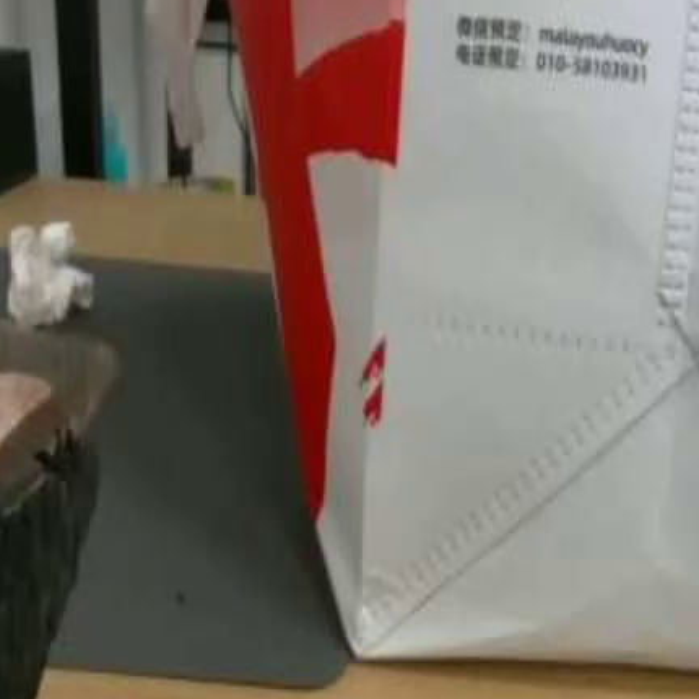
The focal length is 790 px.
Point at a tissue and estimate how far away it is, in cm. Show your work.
Position in the image: (44, 272)
Edges: (8, 274), (90, 274)
Span in pixels = 90 - 8 = 82 px
Physical span ≈ 5.3 cm
Distance from the camera = focal length · physical span / span in pixels = 790 · 5.3 / 82 = 51.1 cm
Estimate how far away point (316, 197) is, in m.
0.270
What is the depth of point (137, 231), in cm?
69.0
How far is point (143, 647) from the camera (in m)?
0.286
